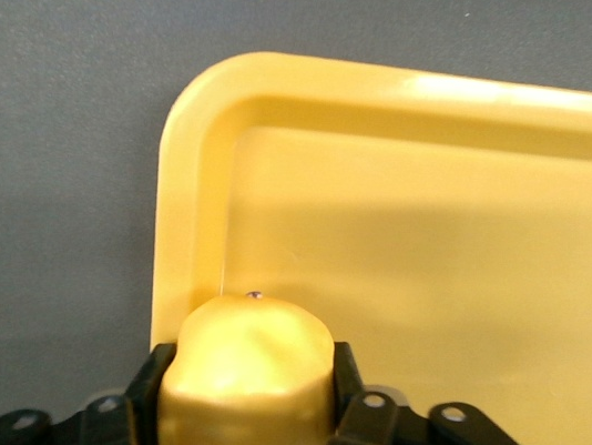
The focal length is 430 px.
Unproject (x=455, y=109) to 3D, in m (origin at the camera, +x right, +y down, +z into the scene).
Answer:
(0.058, -0.041, 0.158)

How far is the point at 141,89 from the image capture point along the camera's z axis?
0.167 m

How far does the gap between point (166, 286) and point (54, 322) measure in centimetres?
6.6

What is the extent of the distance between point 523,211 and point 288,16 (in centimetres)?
13.0

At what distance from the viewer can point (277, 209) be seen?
0.572ft

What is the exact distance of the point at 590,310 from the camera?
204 millimetres

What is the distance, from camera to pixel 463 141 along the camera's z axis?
0.581 ft

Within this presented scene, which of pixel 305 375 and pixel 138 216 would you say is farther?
pixel 138 216

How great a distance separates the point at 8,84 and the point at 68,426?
5.07 inches

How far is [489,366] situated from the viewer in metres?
0.203

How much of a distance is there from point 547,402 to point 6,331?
250mm

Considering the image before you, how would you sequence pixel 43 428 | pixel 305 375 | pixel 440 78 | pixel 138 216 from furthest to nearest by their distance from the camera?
1. pixel 138 216
2. pixel 440 78
3. pixel 305 375
4. pixel 43 428

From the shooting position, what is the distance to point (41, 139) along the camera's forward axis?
6.52 inches

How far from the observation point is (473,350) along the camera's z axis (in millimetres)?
200

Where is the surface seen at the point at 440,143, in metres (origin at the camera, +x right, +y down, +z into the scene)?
(0.060, -0.033, 0.179)

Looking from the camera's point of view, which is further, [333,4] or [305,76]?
[333,4]

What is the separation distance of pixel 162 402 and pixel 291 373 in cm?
4.0

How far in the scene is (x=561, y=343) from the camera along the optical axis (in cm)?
20.6

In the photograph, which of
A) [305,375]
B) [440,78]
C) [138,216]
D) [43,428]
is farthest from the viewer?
[138,216]

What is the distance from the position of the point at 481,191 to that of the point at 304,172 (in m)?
0.078

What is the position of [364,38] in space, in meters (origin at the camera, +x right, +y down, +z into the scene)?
(0.028, -0.075, 0.175)

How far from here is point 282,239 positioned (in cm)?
17.7

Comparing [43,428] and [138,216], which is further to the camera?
[138,216]
